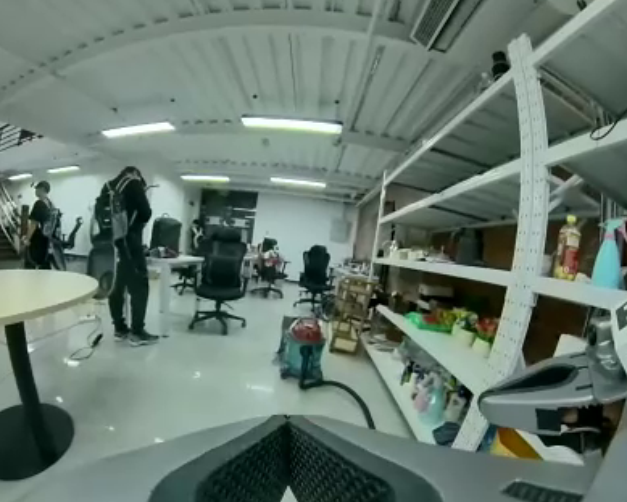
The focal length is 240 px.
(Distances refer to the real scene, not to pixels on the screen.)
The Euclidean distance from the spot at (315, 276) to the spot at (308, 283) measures 34 centimetres.
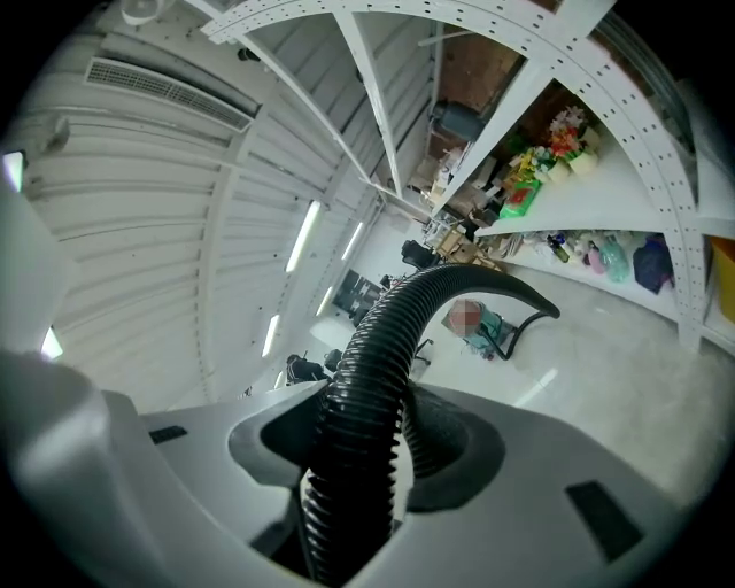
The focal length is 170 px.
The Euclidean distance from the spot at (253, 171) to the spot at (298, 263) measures 211 centimetres.
